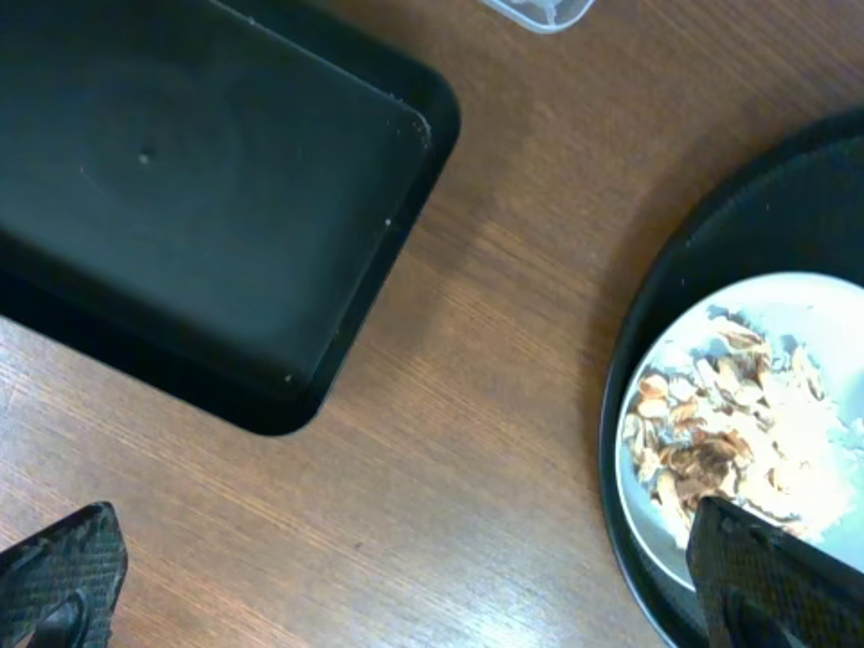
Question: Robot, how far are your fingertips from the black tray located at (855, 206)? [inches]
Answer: 14.0 inches

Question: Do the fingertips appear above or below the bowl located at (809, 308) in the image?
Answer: below

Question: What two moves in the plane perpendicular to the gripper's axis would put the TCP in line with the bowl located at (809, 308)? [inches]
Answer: 8.7 inches to the right; 2.4 inches down

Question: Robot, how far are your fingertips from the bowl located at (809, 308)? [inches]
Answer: 12.6 inches

